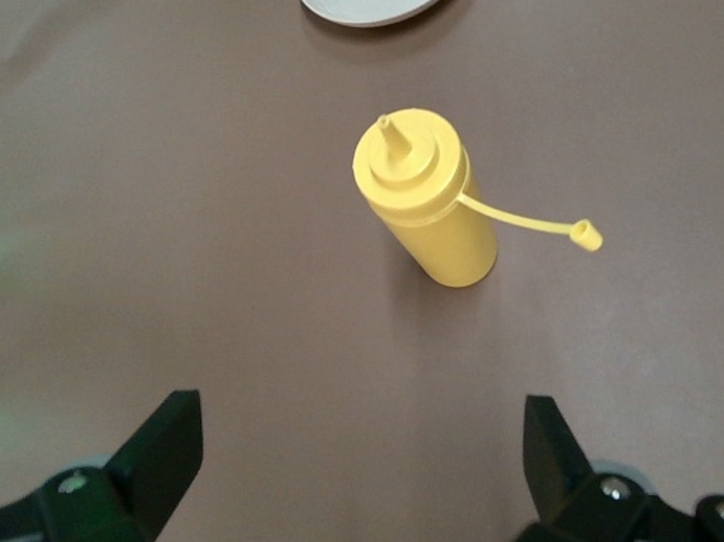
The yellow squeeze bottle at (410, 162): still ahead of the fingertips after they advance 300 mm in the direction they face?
No
